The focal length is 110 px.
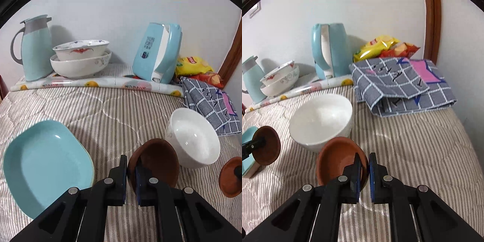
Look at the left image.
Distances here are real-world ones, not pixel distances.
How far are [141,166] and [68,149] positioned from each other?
126 mm

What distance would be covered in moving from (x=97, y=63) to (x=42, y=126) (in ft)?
0.666

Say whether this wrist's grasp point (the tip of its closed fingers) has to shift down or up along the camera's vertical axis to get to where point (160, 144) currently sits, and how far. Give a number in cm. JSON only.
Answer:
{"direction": "up", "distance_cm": 1.9}

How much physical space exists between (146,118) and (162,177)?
15.4 cm

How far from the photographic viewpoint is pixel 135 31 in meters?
0.333

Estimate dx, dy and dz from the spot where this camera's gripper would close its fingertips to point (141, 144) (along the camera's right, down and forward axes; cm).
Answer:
(2.8, -0.1, 8.2)

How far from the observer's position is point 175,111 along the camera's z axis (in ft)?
0.624

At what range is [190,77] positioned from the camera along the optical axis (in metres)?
0.361

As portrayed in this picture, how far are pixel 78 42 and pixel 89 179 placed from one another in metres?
0.437

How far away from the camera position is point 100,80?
11.37 inches

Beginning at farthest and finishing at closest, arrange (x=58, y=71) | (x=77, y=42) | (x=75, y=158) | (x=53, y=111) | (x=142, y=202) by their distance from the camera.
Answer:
(x=77, y=42), (x=58, y=71), (x=53, y=111), (x=75, y=158), (x=142, y=202)

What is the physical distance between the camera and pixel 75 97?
0.270 meters

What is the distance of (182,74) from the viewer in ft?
1.166

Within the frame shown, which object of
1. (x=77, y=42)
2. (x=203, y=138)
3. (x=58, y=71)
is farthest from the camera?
(x=77, y=42)

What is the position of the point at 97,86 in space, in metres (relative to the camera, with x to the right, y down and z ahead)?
(-0.064, -0.091, 0.293)

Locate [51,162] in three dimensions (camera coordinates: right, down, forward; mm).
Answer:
(-114, 65, 153)

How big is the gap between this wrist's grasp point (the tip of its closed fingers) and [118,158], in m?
0.064

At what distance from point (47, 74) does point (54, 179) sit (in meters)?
0.351

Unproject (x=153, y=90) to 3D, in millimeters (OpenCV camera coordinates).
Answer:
(90, -87, 305)

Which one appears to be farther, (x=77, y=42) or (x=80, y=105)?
(x=77, y=42)

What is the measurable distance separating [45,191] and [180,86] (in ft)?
1.399

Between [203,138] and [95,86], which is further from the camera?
[95,86]

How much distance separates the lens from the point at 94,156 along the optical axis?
0.183 metres

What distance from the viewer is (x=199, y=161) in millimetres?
127

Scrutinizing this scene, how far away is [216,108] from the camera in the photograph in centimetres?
27.3

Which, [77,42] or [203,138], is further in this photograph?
[77,42]

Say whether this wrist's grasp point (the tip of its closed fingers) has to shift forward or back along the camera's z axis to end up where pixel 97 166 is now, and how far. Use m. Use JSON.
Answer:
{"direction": "forward", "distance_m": 0.046}
